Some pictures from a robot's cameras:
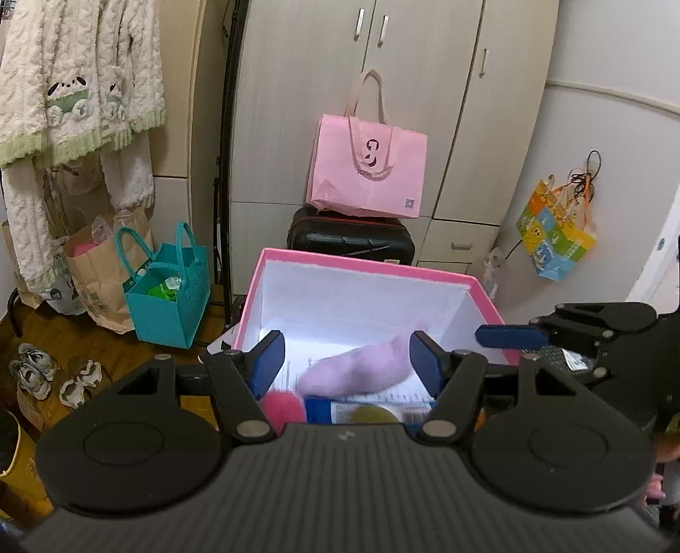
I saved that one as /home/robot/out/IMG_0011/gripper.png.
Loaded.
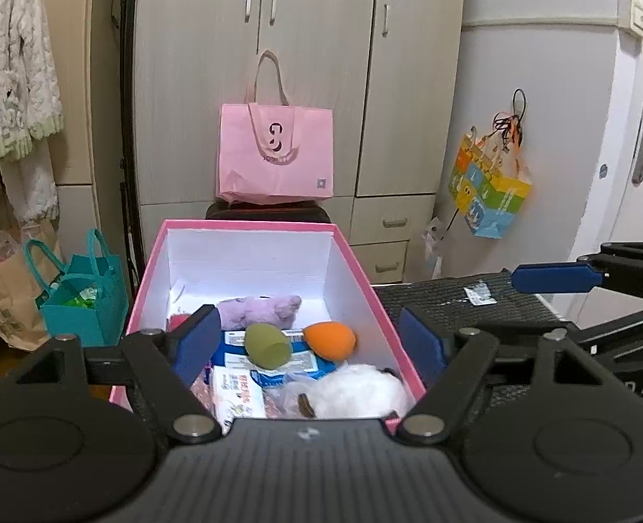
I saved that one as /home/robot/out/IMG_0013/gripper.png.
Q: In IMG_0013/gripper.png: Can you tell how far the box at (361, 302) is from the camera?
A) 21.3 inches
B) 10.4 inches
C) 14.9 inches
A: C)
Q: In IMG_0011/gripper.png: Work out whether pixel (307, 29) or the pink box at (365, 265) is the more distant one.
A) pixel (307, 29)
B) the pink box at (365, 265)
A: A)
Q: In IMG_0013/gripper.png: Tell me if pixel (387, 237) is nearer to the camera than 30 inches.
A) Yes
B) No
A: B)
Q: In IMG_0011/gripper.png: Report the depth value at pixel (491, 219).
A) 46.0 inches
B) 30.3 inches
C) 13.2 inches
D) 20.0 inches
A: A)
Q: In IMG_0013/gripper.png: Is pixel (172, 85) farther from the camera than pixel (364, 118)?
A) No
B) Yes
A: A)
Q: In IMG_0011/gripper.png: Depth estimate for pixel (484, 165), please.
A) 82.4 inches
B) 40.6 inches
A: B)
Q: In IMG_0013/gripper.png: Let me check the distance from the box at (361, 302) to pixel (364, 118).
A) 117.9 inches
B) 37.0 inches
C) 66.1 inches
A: B)
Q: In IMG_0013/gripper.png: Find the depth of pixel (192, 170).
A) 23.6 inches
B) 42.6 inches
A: B)
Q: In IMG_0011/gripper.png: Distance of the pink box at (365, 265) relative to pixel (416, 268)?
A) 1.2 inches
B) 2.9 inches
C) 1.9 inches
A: C)
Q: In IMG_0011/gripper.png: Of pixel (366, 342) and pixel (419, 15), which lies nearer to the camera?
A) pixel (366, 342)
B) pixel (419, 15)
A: A)
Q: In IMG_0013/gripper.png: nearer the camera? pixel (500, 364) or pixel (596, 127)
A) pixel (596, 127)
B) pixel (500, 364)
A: B)
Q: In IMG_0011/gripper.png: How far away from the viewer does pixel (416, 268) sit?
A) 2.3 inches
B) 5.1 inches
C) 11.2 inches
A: C)
